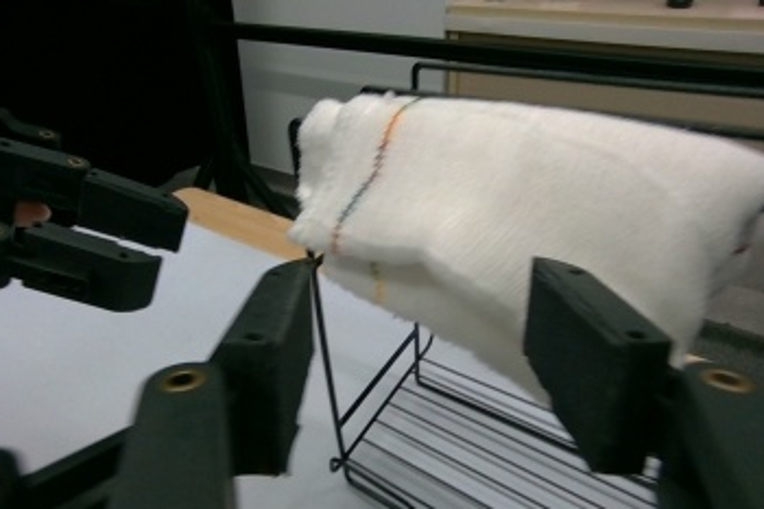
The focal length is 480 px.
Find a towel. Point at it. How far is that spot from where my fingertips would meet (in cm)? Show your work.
Where the fingertips would meet: at (416, 289), depth ≈ 11.2 cm
Towel: at (527, 219), depth ≈ 13.6 cm
Ahead = object depth - fingertip depth = 13.6 - 11.2 = 2.4 cm
Right of the fingertips ≈ 3.4 cm
Down from the fingertips ≈ -1.9 cm
Distance = √(ahead² + right² + down²) = √(2.4² + 3.4² + (-1.9)²) = 4.6 cm
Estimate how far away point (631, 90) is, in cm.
119.8
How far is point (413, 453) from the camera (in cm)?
35.8
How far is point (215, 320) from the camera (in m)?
0.488
